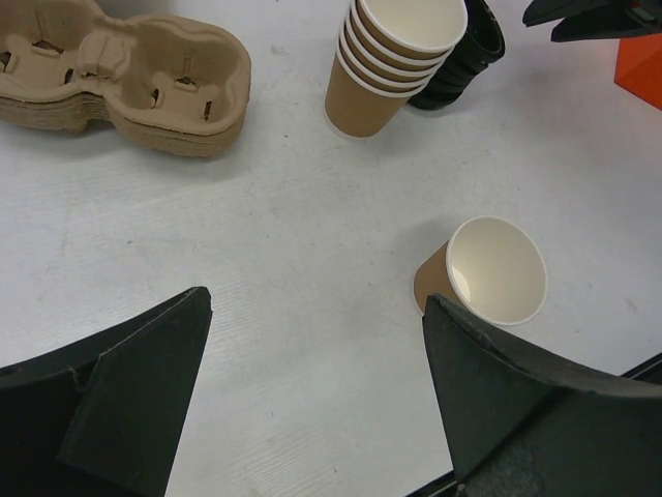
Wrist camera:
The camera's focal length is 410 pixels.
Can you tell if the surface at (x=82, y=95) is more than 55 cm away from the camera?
No
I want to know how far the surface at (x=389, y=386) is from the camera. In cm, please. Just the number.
35.3
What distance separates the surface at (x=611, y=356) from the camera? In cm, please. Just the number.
42.5
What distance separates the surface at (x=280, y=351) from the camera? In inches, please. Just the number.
13.3
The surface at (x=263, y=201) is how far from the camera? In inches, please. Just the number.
14.7
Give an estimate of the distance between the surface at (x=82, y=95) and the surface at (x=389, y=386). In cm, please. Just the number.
33.0
